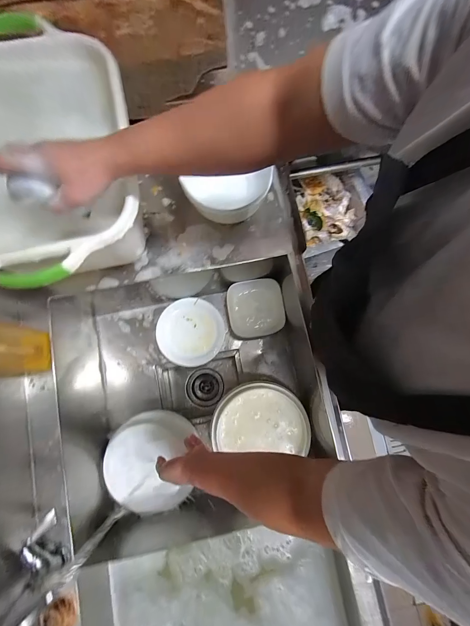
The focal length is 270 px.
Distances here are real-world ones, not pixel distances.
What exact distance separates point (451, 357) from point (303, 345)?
60.7 centimetres

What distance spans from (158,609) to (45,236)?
2.697 ft

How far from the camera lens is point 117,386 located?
76.5cm

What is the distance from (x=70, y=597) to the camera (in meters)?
0.485

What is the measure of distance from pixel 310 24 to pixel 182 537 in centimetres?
124.8

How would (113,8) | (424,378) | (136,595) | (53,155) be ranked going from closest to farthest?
(424,378) → (53,155) → (136,595) → (113,8)

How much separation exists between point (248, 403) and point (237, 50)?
2.912ft

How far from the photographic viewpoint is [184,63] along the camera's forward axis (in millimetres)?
710

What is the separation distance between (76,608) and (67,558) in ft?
0.307

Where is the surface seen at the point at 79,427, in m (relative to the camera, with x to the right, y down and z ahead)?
(-0.393, 0.295, 0.675)

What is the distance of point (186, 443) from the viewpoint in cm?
63.7

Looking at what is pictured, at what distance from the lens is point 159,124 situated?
0.358 metres

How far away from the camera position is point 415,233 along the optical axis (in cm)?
24.0

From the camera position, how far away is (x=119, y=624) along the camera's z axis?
0.558m

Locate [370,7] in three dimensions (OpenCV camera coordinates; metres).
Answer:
(0.359, -0.803, 0.751)

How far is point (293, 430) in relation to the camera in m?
0.677

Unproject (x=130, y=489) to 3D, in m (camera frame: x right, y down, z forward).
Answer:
(-0.247, 0.424, 0.623)

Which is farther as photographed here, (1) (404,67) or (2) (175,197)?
(2) (175,197)

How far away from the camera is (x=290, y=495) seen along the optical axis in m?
0.333

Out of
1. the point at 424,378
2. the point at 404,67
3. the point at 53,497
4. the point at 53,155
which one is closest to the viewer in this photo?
the point at 424,378

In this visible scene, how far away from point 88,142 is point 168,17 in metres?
0.652

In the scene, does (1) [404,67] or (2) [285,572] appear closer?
(1) [404,67]
